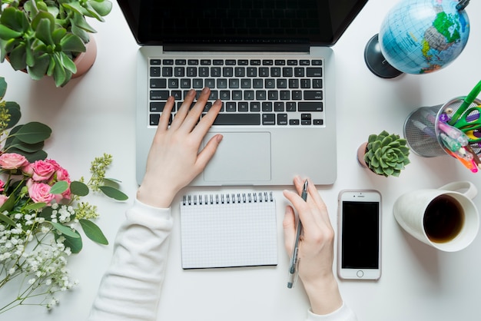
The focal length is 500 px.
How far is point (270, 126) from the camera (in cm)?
74.8
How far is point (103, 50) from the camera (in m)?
0.77
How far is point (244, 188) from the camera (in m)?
0.77
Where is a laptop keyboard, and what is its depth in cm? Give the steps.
Pixel: (243, 89)
Edge pixels: (149, 83), (323, 95)
Apparent size = √((323 − 149)² + (95 − 83)²) = 174 px
Real size ≈ 26.3 cm
Depth = focal length × real size / apparent size = 500 × 26.3 / 174 = 75.6 cm
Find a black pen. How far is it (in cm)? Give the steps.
Pixel: (296, 246)
Edge pixels: (290, 288), (306, 180)
Apparent size = √((306 − 290)² + (288 − 180)²) = 109 px
Real size ≈ 16.0 cm
Depth = focal length × real size / apparent size = 500 × 16.0 / 109 = 73.4 cm
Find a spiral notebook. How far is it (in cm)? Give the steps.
Pixel: (228, 230)
Edge pixels: (180, 233), (276, 228)
Apparent size = √((276 − 180)² + (233 − 228)²) = 96 px
Real size ≈ 14.6 cm
Depth = focal length × real size / apparent size = 500 × 14.6 / 96 = 76.0 cm
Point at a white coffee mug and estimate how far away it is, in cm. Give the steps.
Pixel: (440, 215)
Edge pixels: (393, 210), (479, 218)
Apparent size = √((479 − 393)² + (218 − 210)²) = 86 px
Real size ≈ 12.6 cm
Depth = focal length × real size / apparent size = 500 × 12.6 / 86 = 73.3 cm
